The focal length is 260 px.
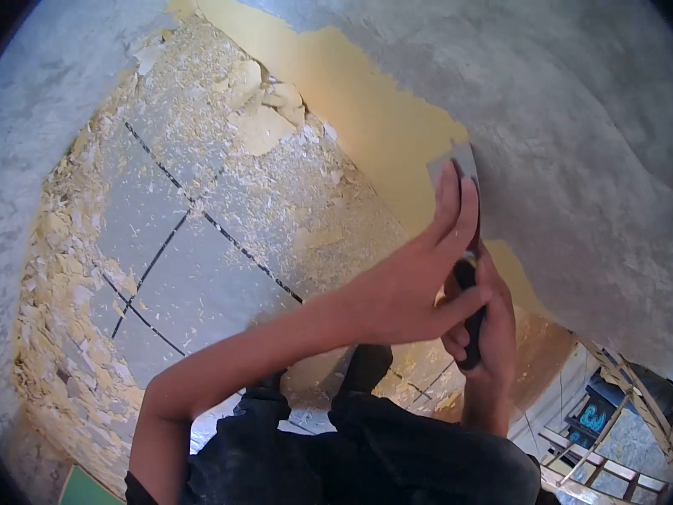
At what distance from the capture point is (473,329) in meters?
0.203

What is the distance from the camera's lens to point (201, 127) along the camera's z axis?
0.397 meters

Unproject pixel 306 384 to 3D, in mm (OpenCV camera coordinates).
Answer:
(-72, 301, 537)

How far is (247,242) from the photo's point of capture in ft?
1.498

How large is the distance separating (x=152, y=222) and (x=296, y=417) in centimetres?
55.8

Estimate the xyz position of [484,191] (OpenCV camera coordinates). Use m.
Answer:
(0.135, -0.057, 0.205)

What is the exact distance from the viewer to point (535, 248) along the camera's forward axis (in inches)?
7.57

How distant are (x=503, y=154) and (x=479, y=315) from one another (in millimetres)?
140

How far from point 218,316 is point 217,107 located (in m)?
0.404

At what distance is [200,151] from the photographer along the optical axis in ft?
1.334

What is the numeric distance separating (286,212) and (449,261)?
0.341m

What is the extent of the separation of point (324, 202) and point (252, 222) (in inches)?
5.38

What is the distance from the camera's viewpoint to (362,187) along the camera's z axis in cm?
47.2

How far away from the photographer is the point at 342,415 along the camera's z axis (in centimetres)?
48.8

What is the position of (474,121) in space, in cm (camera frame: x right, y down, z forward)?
(10.1, -9.8, 15.5)

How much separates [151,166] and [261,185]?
0.234m

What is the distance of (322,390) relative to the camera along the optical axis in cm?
54.6

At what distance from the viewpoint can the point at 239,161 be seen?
424mm
